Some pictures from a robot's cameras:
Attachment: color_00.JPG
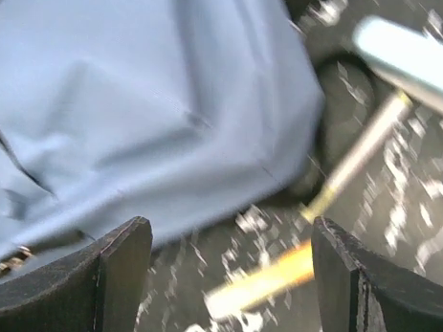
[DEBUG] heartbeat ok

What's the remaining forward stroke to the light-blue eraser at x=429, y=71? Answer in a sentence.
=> To be level with the light-blue eraser at x=429, y=71, the gripper must still advance 0.148 m.
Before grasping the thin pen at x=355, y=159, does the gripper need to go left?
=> No.
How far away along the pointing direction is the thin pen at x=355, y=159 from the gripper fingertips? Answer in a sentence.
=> In the gripper's forward direction, the gap from the tips to the thin pen at x=355, y=159 measures 0.137 m.
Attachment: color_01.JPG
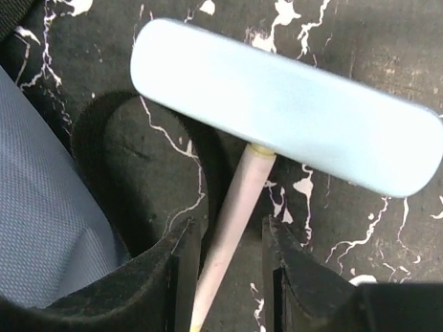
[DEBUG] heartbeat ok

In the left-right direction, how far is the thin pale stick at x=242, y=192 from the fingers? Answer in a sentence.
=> The horizontal offset in the image from the tool tip to the thin pale stick at x=242, y=192 is 0.005 m right.
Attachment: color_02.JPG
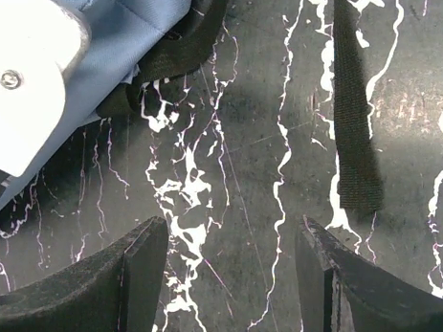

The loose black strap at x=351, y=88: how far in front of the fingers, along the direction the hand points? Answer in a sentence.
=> Counting only the direction the gripper points, the loose black strap at x=351, y=88 is ahead of the jaw tips by 0.108 m.
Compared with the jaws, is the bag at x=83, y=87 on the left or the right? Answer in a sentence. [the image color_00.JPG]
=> Relative to my fingers, the bag at x=83, y=87 is on my left.
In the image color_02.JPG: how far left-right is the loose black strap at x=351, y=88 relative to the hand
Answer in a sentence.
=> Measured sideways from the fingers, the position of the loose black strap at x=351, y=88 is 0.067 m right.
